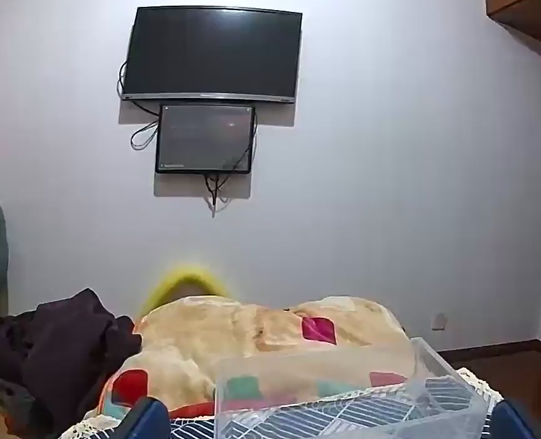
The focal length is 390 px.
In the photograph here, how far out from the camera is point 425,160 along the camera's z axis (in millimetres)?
1741

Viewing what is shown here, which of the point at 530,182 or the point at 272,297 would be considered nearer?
the point at 272,297

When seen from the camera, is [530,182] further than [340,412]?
Yes

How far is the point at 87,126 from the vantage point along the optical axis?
1.513 metres

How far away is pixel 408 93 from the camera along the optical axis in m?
1.698

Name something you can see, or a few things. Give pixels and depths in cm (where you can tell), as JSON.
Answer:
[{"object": "TV", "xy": [212, 55], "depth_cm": 150.0}, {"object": "beige blanket", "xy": [256, 338], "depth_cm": 83.7}, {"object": "clear plastic bin", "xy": [344, 419]}]

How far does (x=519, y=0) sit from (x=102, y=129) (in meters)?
2.064

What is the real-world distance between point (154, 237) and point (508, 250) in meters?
1.832

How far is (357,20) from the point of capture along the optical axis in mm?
1633

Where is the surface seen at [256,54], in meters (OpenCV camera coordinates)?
(-0.077, -0.697, 1.526)

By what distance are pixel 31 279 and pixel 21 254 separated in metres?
0.124

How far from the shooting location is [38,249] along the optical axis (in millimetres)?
1515

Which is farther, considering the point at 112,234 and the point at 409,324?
the point at 409,324

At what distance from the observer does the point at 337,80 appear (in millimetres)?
1649

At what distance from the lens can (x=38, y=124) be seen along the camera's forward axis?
4.837 feet

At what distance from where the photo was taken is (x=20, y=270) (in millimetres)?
1503

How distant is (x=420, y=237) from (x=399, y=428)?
5.301 feet

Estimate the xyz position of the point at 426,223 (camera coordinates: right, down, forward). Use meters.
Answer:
(0.752, 0.003, 1.770)
